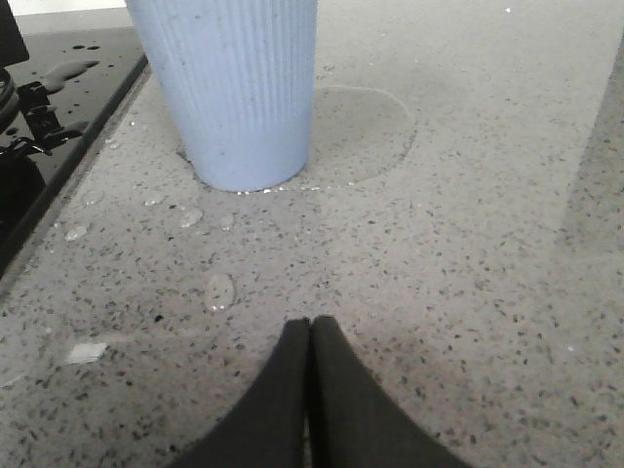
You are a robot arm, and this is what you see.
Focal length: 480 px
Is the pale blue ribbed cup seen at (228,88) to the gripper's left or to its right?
left
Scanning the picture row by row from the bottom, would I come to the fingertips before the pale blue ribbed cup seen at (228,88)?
yes
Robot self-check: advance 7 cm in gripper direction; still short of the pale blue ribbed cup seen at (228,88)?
yes
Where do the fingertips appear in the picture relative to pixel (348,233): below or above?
below
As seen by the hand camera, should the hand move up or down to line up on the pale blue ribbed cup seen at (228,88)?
up
